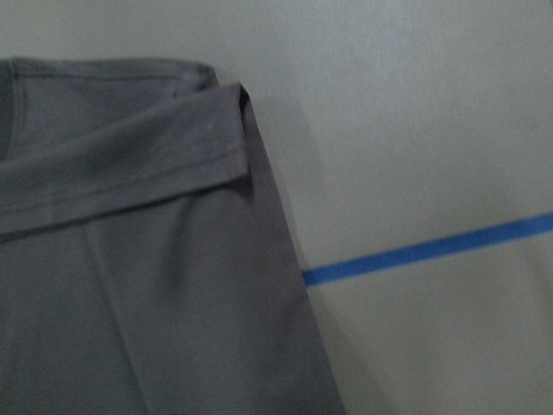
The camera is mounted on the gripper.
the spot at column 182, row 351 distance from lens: 9.3 inches
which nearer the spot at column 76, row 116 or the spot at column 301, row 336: the spot at column 301, row 336
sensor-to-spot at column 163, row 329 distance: 9.4 inches
